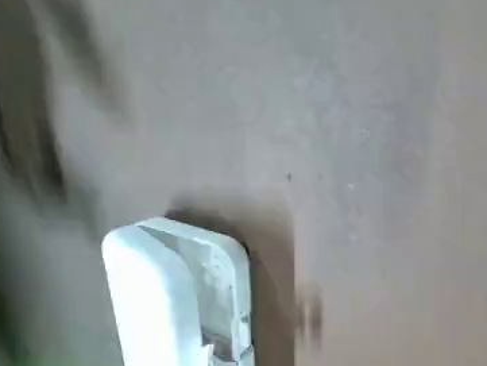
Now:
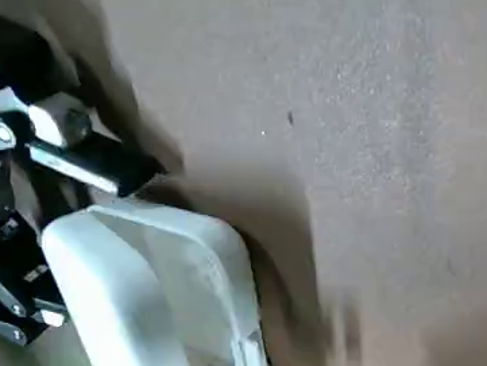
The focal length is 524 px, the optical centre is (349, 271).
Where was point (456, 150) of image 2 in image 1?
[387, 203]
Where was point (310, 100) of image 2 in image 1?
[302, 167]
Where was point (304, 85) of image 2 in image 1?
[299, 158]
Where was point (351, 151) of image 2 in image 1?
[325, 199]
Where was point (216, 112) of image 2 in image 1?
[237, 167]
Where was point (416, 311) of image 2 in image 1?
[359, 300]
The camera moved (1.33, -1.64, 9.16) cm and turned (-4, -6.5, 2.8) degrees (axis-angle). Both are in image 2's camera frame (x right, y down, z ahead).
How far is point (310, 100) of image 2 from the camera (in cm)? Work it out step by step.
Same point in image 1: (302, 167)
Lens distortion: small
Without the rotation = (302, 167) rotated by (4, 6.5, -2.8) degrees = (355, 130)
Parallax in x = 355 − 310 = 45 px
Pixels from centre = 355 − 349 = 6 px
Depth = (focal length × move right − pixels from centre × move ahead) ÷ parallax = (524 × 1.33 − 6 × 9.16) ÷ 45 = (696.92 − 54.96) ÷ 45 = 641.96 ÷ 45 = 14.3 cm
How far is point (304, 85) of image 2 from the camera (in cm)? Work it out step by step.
Same point in image 1: (299, 158)
Lens distortion: small
Without the rotation = (299, 158) rotated by (4, 6.5, -2.8) degrees = (352, 121)
Parallax in x = 352 − 304 = 48 px
Pixels from centre = 352 − 349 = 3 px
Depth = (focal length × move right − pixels from centre × move ahead) ÷ parallax = (524 × 1.33 − 3 × 9.16) ÷ 48 = (696.92 − 27.48) ÷ 48 = 669.44 ÷ 48 = 13.9 cm
